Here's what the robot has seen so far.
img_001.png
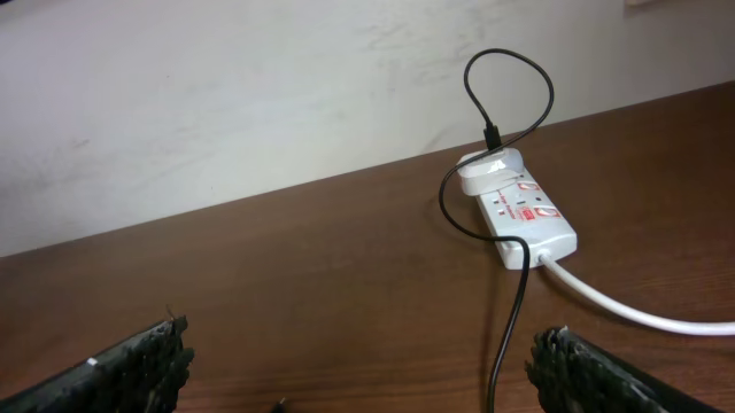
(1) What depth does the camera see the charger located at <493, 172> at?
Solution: 0.403 meters.
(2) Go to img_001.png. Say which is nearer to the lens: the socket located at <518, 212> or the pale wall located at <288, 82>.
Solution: That would be the socket.
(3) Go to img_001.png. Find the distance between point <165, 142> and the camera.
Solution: I'd estimate 0.626 meters.
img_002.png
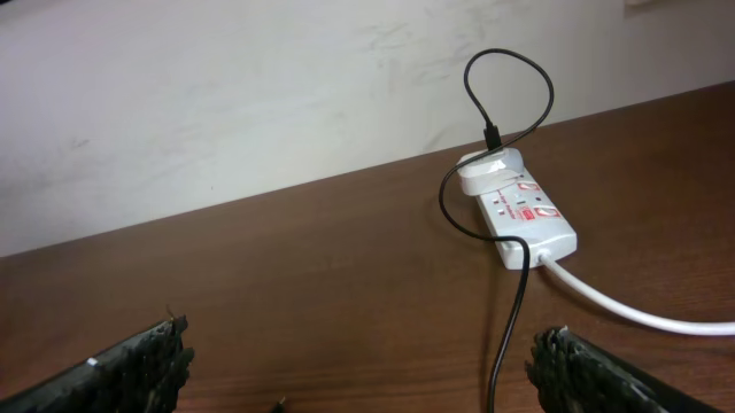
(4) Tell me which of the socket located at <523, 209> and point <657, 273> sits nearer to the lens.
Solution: Point <657, 273>, by the look of it.
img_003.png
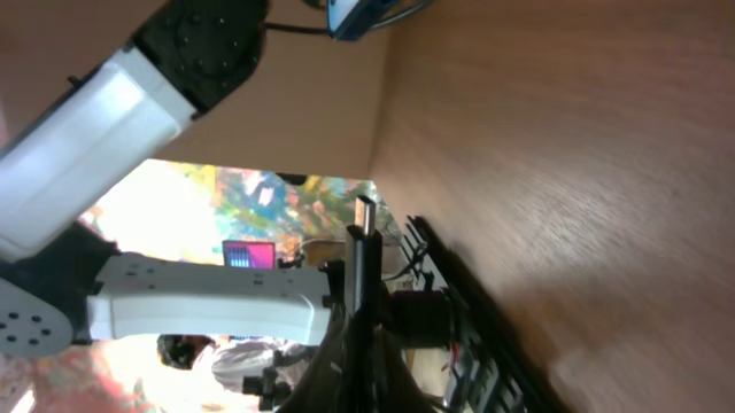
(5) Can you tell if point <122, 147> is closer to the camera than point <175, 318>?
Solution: yes
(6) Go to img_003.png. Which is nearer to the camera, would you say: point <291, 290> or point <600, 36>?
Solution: Point <600, 36> is closer to the camera.
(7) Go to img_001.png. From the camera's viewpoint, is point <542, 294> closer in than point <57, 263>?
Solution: yes
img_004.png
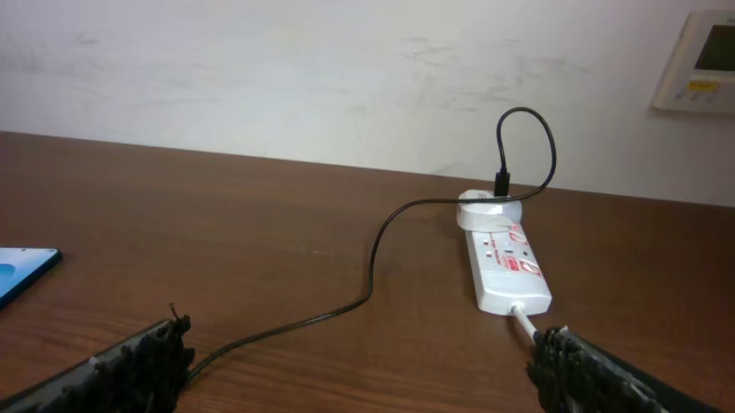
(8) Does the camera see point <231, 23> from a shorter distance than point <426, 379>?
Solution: no
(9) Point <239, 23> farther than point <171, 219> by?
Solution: Something like 0.095 meters.
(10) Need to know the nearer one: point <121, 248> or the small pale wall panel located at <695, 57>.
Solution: Point <121, 248> is nearer.
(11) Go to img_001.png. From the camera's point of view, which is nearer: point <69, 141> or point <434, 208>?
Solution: Point <434, 208> is closer to the camera.
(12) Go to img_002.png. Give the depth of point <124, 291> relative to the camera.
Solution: Depth: 0.506 meters.
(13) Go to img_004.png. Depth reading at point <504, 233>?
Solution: About 0.426 meters.
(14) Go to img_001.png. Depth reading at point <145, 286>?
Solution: Its depth is about 0.505 meters.
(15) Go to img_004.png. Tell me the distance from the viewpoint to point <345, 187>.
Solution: Approximately 0.571 meters.
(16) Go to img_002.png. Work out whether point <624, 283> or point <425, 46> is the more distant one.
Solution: I'd go with point <425, 46>.
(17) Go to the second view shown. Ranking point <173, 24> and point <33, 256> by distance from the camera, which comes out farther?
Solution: Point <33, 256> is farther.
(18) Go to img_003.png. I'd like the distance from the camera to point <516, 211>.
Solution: Approximately 0.349 meters.
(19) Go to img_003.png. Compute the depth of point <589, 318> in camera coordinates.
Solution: Close to 0.263 meters.
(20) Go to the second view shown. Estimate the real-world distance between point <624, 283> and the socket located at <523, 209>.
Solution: Somewhere around 0.108 meters.
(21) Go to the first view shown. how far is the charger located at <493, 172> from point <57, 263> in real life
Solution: Approximately 0.748 meters.
